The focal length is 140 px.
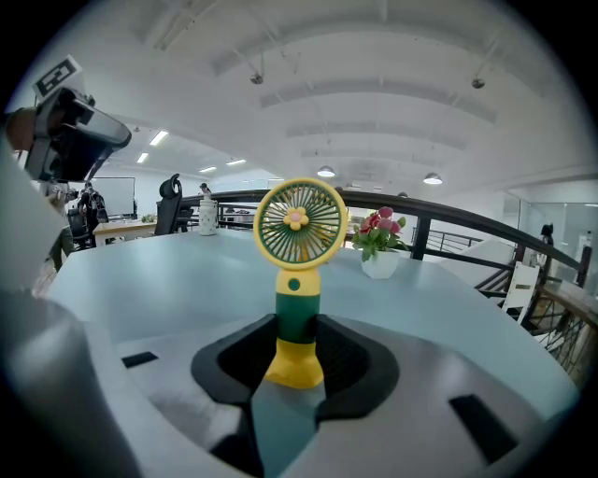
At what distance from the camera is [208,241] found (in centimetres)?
51.0

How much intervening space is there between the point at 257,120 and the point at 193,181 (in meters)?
4.582

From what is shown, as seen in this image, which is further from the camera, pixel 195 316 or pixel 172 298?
pixel 172 298

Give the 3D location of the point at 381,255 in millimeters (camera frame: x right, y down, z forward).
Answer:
(172, 23, 270)

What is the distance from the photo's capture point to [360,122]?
9.766 feet

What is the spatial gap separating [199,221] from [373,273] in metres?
0.716

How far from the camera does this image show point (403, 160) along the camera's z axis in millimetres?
3736

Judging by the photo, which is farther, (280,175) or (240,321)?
(280,175)

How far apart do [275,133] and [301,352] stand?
5.007 meters

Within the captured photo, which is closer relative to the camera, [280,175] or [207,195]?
[207,195]

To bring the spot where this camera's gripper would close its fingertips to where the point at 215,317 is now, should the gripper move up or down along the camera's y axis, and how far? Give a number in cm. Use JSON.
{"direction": "down", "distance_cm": 4.0}

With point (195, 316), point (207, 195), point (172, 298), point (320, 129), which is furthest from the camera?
point (320, 129)

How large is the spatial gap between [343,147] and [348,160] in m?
0.690

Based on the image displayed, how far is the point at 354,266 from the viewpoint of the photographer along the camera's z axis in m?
0.371

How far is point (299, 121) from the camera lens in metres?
3.217

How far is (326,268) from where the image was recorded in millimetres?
345

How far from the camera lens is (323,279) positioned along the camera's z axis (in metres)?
0.285

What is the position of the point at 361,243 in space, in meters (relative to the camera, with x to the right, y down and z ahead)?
(0.129, -0.002, 0.279)

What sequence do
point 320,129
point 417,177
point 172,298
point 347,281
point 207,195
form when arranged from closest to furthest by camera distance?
point 172,298
point 347,281
point 207,195
point 320,129
point 417,177

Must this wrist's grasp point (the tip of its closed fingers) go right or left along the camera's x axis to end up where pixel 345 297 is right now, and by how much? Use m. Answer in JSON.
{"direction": "right", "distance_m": 0.084}

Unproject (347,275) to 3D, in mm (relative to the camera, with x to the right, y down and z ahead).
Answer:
(110, 73, 310)

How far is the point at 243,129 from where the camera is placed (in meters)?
2.757

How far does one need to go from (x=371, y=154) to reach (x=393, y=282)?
5.476 meters

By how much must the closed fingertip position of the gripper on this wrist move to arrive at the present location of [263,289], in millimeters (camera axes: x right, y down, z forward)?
(-53, 25, 125)

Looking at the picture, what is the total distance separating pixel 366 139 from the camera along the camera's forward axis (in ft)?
11.417

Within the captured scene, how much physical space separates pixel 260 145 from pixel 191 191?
4.387m

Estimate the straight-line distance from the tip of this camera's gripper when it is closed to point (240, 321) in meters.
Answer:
0.089
